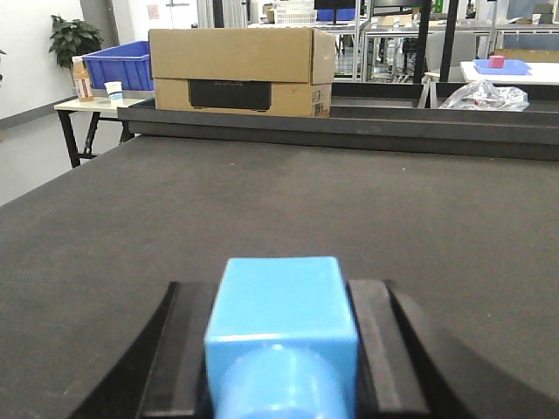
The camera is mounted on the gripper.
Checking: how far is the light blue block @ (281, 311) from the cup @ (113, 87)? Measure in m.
It's about 1.891 metres.
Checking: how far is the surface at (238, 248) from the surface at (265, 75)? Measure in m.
It's about 0.566 metres.
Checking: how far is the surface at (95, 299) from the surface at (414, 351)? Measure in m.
It's about 0.582 metres.
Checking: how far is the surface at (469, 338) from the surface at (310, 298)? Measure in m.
It's about 0.475 metres.
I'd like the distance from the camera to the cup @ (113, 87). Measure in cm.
Somewhere near 179.7 centimetres.
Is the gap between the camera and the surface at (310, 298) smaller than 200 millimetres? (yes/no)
yes
